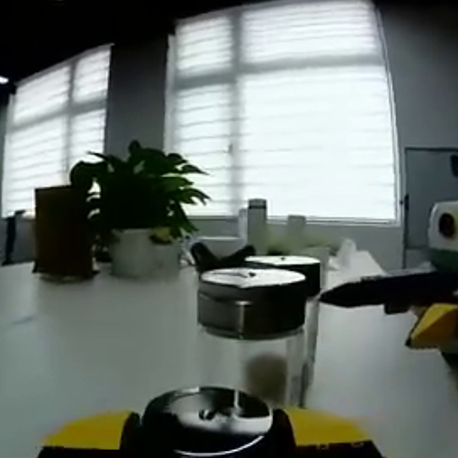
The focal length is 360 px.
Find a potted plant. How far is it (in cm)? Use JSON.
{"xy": [137, 194], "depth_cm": 89.4}
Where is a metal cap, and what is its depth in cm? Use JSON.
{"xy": [244, 303], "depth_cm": 15.8}
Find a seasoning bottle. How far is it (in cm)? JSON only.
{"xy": [207, 445], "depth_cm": 9.4}
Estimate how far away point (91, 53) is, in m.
2.987
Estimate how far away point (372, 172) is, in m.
2.108
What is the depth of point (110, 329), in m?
0.478
